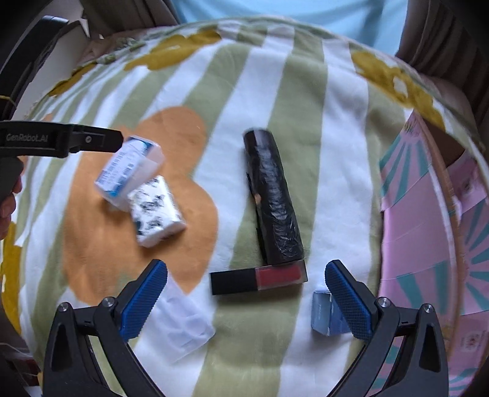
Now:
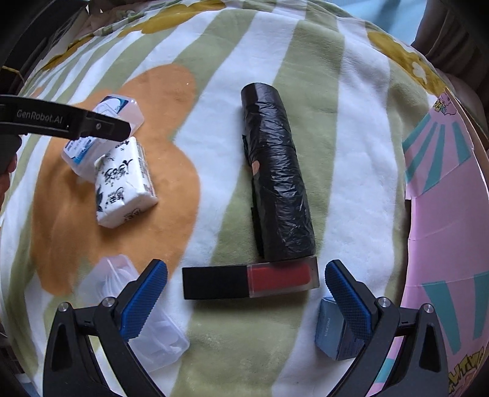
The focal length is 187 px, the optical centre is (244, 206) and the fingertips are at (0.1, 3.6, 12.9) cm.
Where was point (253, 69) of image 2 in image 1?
[250, 111]
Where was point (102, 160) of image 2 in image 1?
[136, 194]
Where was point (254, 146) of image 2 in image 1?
[255, 182]
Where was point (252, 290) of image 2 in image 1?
[259, 285]
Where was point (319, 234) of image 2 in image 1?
[307, 244]
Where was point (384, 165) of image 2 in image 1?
[360, 185]
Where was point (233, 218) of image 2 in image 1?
[243, 236]
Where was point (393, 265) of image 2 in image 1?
[371, 264]
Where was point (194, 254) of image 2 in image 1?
[216, 263]
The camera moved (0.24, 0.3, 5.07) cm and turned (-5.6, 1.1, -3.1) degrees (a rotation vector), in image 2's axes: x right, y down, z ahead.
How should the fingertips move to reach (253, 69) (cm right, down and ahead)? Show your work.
Same point in image 1: (250, 111)
Lens distortion: too large to triangulate
Depth ≈ 17.3 cm
Right of the camera ≈ 1.0 cm
Down from the camera ≈ -15.7 cm
From the fingertips = (right, down, depth) - fingertips = (1.0, -15.7, 17.3) - (0.1, 3.6, 12.9) = (0.9, -19.3, 4.4) cm
If I closed now, would that point be between the fingertips? no
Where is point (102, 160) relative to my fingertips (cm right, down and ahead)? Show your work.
Same point in image 1: (136, 194)
Lens distortion: too large to triangulate
Depth ≈ 12.1 cm
Right of the camera ≈ -11.9 cm
Down from the camera ≈ -3.8 cm
From the fingertips = (right, down, depth) - fingertips = (-11.9, -3.8, 12.1) - (0.1, 3.6, 12.9) = (-12.0, -7.4, -0.8) cm
If I closed now, would that point be between the fingertips? no
